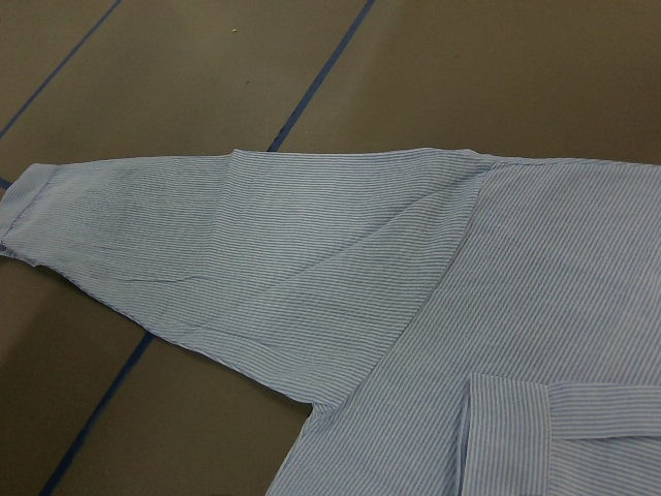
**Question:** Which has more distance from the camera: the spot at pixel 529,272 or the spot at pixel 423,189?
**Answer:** The spot at pixel 423,189 is more distant.

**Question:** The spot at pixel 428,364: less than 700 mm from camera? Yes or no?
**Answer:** yes

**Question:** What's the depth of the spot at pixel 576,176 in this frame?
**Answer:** Somewhere near 335 mm.

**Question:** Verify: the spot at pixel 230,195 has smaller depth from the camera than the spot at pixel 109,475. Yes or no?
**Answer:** no

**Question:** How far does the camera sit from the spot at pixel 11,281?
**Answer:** 478 mm.

